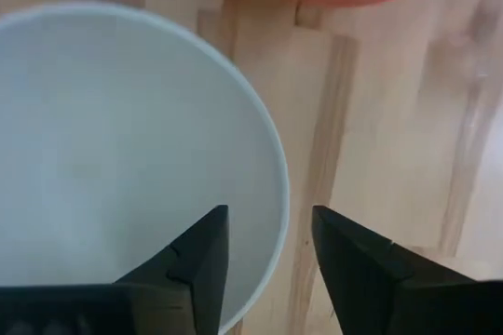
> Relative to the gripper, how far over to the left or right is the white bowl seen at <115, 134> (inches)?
3.1 in left
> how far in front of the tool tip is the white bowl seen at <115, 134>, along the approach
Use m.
Around 0.055 m
